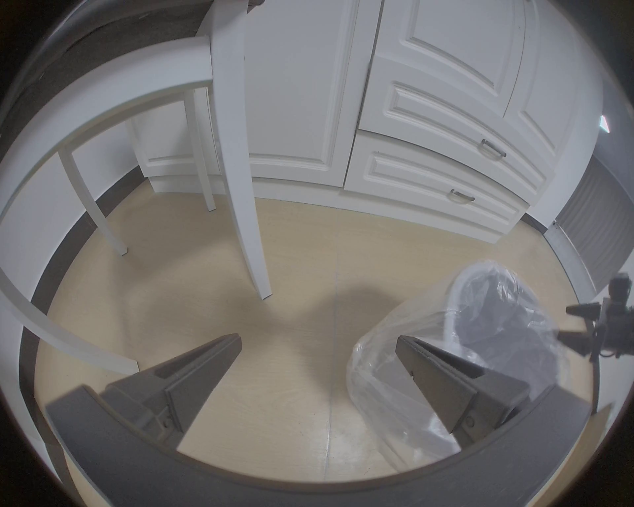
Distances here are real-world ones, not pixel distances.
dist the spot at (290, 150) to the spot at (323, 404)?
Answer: 580 mm
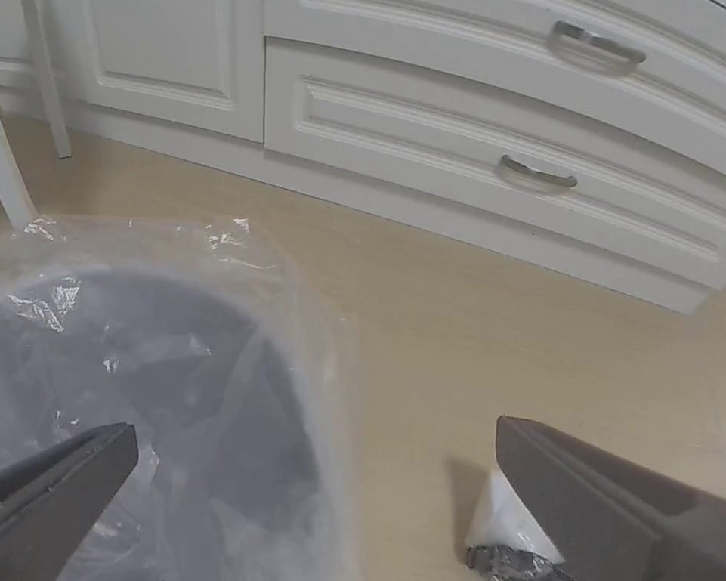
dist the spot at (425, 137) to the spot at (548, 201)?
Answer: 194 mm
